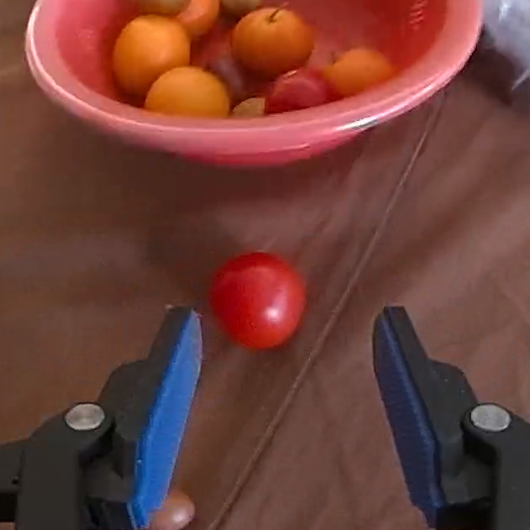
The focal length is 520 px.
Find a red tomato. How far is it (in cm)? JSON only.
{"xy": [257, 296], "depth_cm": 15.3}
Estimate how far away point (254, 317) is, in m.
0.152
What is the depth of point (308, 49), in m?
0.234
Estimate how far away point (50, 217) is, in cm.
20.2
